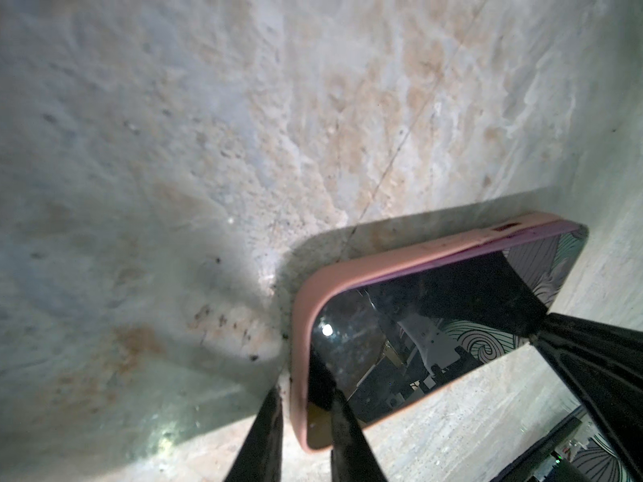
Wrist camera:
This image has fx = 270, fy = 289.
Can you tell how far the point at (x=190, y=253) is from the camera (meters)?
approximately 0.063 meters

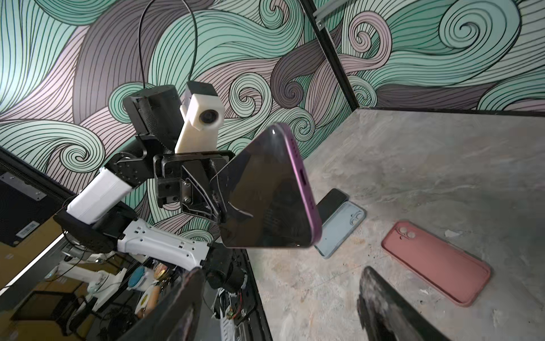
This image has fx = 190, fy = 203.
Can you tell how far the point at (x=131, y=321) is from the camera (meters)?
approximately 0.711 meters

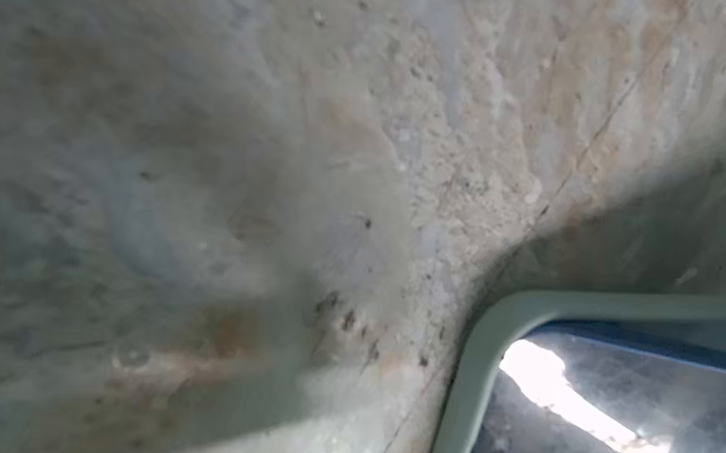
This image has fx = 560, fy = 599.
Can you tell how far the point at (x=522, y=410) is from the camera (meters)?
approximately 0.112 meters

